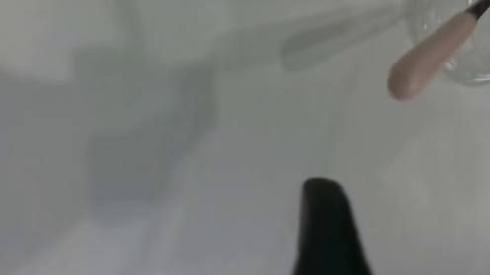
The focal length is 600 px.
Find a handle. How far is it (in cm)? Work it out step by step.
Position in the image: (415, 69)
Edges: (420, 43), (442, 65)
Size in pixels = √((442 − 420)² + (65 − 43)²) = 31 px
Actual size ≈ 1.0 cm
Distance from the camera = focal length × actual size ÷ size in pixels = 600 × 1.0 ÷ 31 = 19.4 cm
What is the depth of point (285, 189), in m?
0.24
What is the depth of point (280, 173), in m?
0.23
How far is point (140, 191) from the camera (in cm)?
20.3
